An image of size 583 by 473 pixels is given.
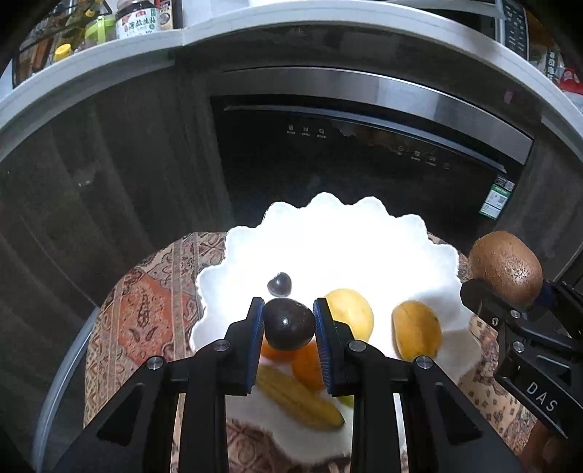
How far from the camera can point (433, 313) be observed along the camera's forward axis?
0.624 ft

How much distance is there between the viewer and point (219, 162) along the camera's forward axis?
476mm

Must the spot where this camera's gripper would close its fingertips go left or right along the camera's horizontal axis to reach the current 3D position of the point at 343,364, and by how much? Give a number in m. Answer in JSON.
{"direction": "right", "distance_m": 0.020}

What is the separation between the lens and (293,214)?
27.0cm

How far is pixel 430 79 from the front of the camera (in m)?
0.199

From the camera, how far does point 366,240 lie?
270 mm

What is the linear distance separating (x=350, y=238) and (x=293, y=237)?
0.236 feet

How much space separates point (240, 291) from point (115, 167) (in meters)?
0.299

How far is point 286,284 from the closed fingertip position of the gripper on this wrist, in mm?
115

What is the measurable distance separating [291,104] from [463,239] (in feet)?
1.366

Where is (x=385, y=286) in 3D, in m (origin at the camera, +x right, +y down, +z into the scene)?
(0.117, 0.048, 0.250)

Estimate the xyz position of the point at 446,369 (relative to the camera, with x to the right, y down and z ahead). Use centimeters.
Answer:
(15.5, 11.9, 15.3)

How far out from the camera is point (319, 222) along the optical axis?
0.902ft

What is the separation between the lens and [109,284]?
12.64 inches

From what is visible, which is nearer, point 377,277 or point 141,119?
point 377,277

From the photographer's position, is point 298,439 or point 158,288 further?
point 158,288

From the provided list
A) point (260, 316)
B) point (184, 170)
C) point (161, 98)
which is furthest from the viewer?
point (184, 170)

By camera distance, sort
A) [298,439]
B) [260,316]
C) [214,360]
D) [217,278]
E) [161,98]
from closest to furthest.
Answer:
[214,360] < [260,316] < [298,439] < [217,278] < [161,98]

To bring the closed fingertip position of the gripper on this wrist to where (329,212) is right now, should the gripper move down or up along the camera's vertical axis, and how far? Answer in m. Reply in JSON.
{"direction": "up", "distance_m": 0.078}

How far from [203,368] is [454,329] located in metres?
0.237

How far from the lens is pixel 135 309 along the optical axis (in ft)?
0.809

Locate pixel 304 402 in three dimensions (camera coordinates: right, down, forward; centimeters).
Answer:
(1.3, 12.4, 14.7)

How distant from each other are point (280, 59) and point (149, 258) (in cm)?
38.3

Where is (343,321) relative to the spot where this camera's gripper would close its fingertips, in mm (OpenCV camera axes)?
(48, 30, 53)

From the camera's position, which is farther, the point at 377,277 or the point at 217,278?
the point at 377,277

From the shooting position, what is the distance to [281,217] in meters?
0.266

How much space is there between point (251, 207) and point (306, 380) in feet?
1.474
